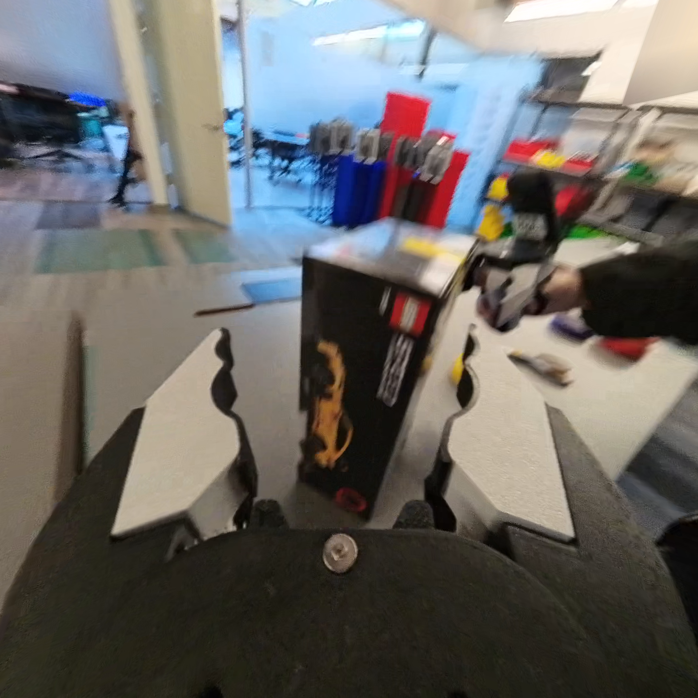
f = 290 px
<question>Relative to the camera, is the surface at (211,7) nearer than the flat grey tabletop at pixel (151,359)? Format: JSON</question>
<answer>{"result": false}</answer>
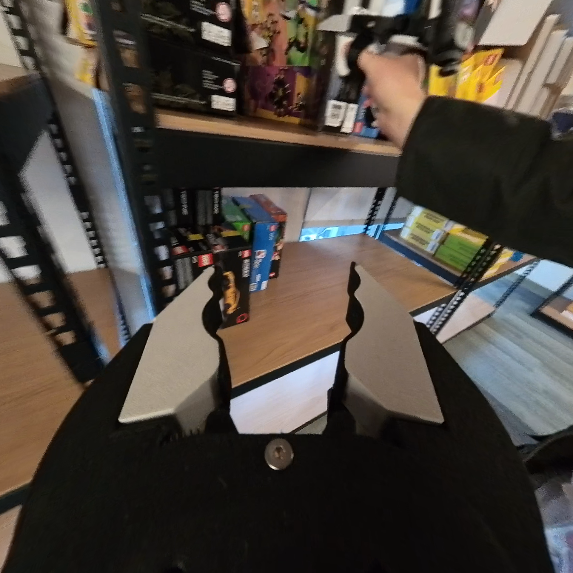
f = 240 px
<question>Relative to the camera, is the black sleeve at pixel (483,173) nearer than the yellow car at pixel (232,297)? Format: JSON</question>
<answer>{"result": true}</answer>
